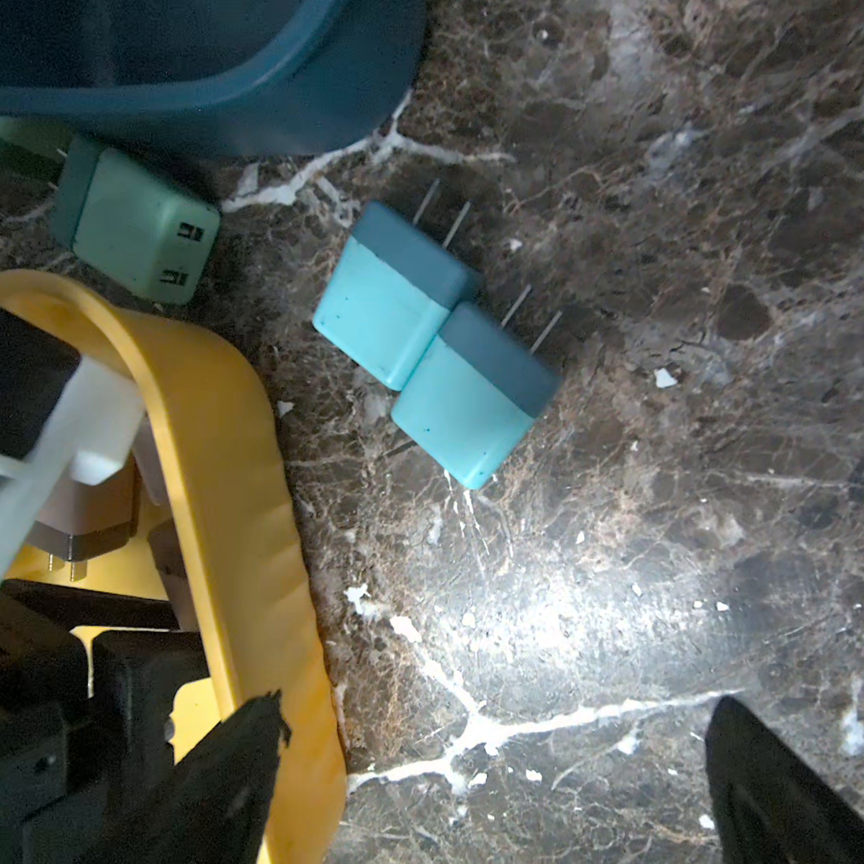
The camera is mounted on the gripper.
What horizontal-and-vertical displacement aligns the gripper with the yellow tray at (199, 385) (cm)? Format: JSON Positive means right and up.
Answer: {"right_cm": -9.4, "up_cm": 3.2}
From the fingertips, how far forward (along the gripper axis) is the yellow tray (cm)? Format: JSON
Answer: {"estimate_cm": 8.4}
